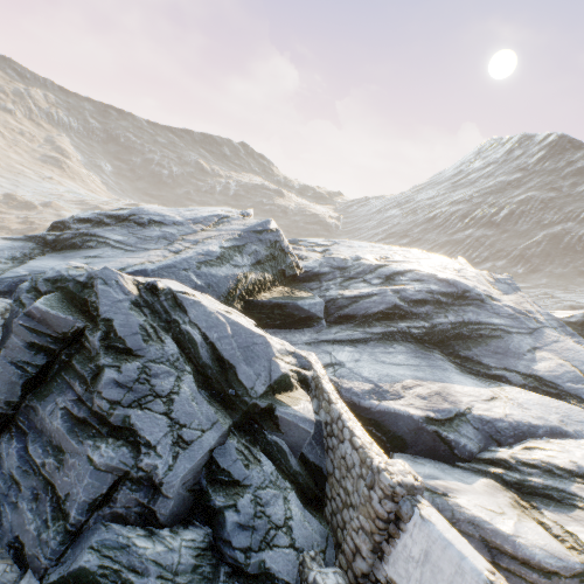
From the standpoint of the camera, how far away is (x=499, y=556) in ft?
22.0

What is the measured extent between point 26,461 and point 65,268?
15.0 ft

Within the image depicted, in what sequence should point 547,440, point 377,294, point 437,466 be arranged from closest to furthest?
point 437,466 < point 547,440 < point 377,294

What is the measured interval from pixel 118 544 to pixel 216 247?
9.35 m

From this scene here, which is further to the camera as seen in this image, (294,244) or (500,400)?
(294,244)

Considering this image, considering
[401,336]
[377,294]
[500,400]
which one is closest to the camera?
[500,400]

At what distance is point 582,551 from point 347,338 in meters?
8.64

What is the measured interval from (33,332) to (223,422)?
4350 millimetres

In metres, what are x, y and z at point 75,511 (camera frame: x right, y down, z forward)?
(-3.65, 3.71, 5.98)

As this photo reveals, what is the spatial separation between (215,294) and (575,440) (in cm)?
1146

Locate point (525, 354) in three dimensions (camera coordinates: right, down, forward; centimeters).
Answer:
(963, 265, 1544)

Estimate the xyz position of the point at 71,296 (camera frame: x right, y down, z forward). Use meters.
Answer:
(-5.07, 0.13, 8.54)

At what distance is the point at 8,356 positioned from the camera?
7588 mm

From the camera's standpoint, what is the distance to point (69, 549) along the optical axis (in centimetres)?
579

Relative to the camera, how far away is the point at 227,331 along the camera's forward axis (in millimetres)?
8641

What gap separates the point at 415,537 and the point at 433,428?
15.7ft

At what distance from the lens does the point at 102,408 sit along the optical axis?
254 inches

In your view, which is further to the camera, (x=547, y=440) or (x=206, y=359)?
(x=547, y=440)

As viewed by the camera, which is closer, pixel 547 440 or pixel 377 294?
pixel 547 440

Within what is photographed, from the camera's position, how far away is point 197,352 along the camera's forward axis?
26.4 feet

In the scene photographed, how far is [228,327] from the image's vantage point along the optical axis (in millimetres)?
8718

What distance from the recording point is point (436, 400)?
10.8 m

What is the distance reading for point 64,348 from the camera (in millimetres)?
7757
